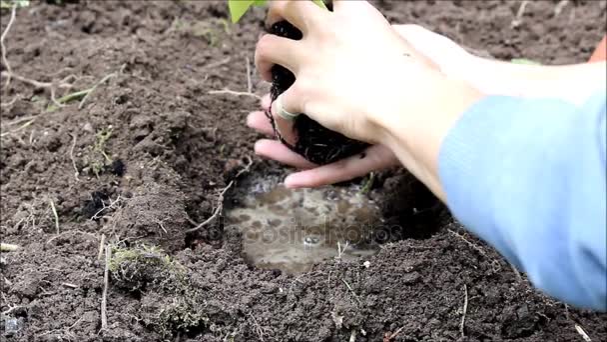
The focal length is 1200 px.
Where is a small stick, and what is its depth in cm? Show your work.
Location: (105, 290)
Edge pixels: (103, 329), (108, 246)
Size in the image = √((108 − 103)² + (329 − 246)²) = 83 px
Physical size ≈ 5.5 cm
Depth = focal length × physical size / size in the image = 1200 × 5.5 / 83 = 79.5 cm
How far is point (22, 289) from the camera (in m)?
0.806
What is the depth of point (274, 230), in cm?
91.1
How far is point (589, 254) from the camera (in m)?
0.622
